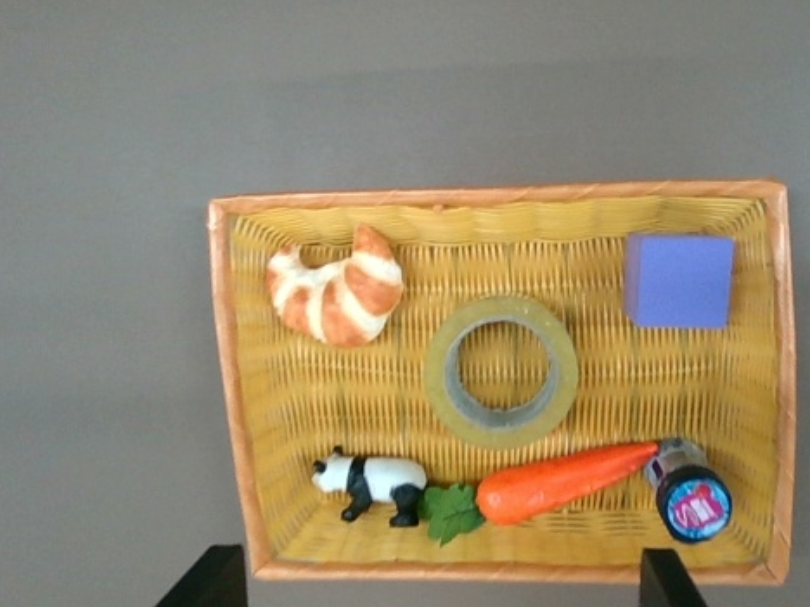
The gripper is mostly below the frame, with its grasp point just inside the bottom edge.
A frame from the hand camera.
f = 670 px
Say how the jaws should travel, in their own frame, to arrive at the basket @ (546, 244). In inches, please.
Right by 2.2 in, then up by 3.9 in, then forward by 14.3 in.
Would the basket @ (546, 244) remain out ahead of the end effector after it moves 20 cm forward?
Yes.
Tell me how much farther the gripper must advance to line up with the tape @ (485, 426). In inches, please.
~12.9 in.
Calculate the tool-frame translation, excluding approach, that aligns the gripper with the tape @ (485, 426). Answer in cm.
Right by 1.0 cm, then down by 3.4 cm.
